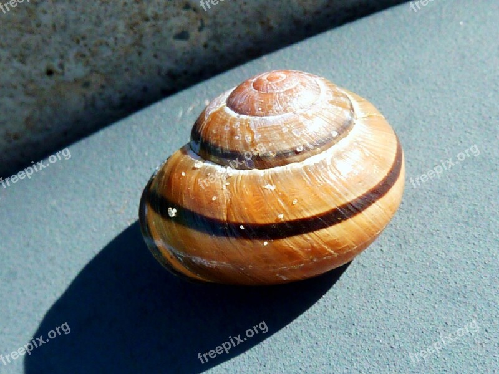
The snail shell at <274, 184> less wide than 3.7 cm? yes
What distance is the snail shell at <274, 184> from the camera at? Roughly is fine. It's roughly 6 cm from the lens.
